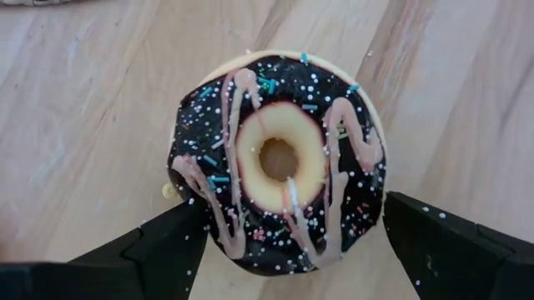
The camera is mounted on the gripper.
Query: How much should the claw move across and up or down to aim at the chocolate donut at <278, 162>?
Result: 7 millimetres to the left; 18 millimetres up
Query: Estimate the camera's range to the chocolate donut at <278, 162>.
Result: 100 millimetres
